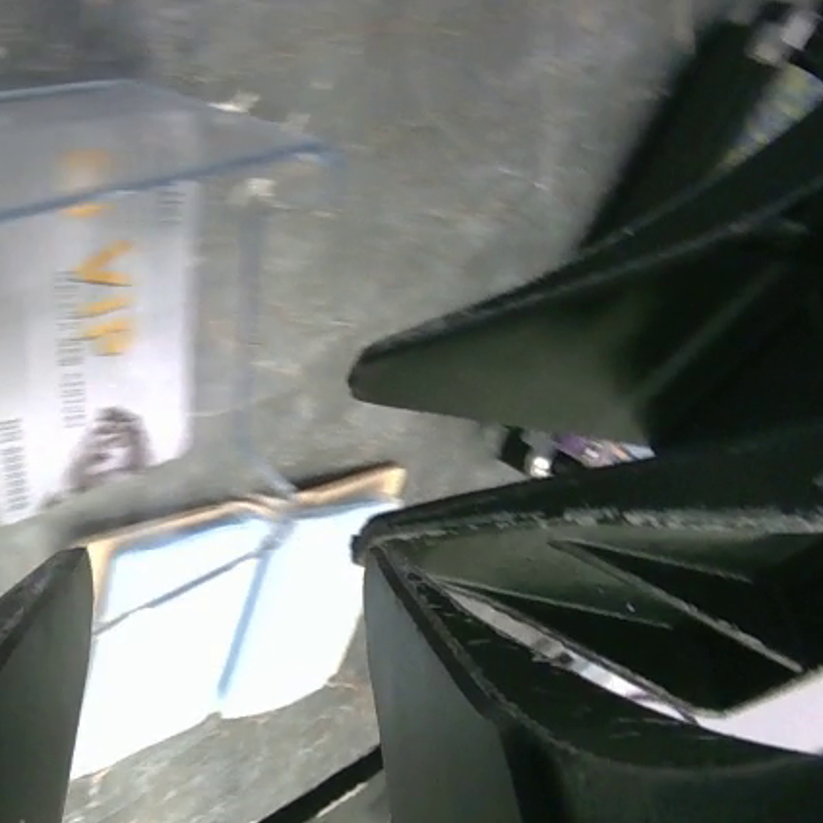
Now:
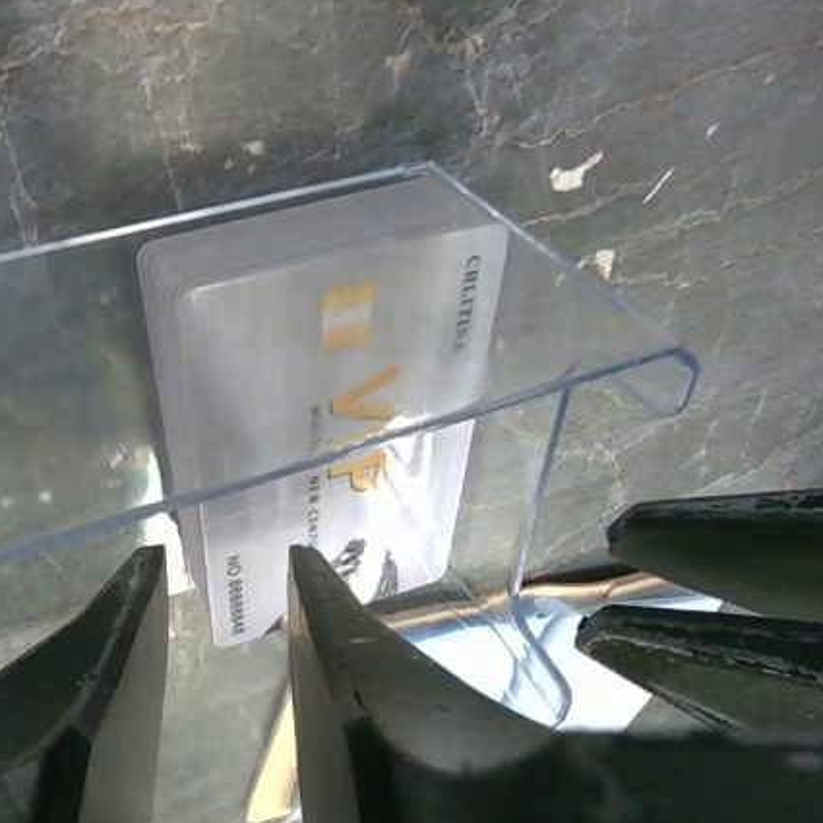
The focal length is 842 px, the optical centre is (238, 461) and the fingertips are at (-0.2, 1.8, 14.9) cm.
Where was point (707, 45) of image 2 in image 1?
[308, 17]
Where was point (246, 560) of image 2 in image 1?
[13, 425]
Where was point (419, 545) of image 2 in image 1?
[168, 412]
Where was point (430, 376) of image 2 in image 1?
[150, 247]
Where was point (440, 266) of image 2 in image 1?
[151, 143]
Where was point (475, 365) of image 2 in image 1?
[183, 240]
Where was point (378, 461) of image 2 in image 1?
[119, 326]
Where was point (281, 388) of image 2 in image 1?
[29, 254]
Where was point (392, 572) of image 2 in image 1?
[147, 442]
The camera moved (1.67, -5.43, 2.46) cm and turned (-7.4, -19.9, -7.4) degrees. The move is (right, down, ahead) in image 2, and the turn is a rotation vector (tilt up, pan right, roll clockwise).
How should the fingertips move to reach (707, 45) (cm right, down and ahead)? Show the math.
Match in image 1: (308, 17)
Lens distortion: small
Without the rotation = (308, 17) rotated by (7.4, 19.9, 7.4) degrees = (726, -160)
Shift in y = -160 - 45 = -205 px
Pixels from centre = -160 - 461 = -621 px
Depth = (focal length · move down - pixels from centre · move ahead) / shift = (842 · (-5.43) - (-621) · 2.46) / (-205) = (-4572.06 - (-1527.66)) / (-205) = -3044.4 / (-205) = 14.9 cm
Right of the camera ≈ 8.5 cm
Down from the camera ≈ -7.5 cm
From the fingertips = (right, down, depth) - fingertips = (8.5, -7.5, 14.9) - (-0.2, 1.8, 14.9) = (8.7, -9.3, 0.0) cm
Between the fingers? no
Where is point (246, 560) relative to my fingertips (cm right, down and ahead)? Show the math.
Match in image 1: (13, 425)
Lens distortion: small
Without the rotation = (13, 425) rotated by (7.4, 19.9, 7.4) degrees = (323, 307)
Shift in y = 307 - 560 = -253 px
Pixels from centre = 307 - 461 = -154 px
Depth = (focal length · move down - pixels from centre · move ahead) / shift = (842 · (-5.43) - (-154) · 2.46) / (-253) = (-4572.06 - (-378.84)) / (-253) = -4193.22 / (-253) = 16.6 cm
Right of the camera = (x - centre x) · depth / focal length = (246 - 238) · 16.6 / 842 = 0.2 cm
Down from the camera = (y - centre y) · depth / focal length = (560 - 461) · 16.6 / 842 = 2.0 cm
From the fingertips = (right, down, depth) - fingertips = (0.2, 2.0, 16.6) - (-0.2, 1.8, 14.9) = (0.4, 0.2, 1.7) cm
Between the fingers? maybe
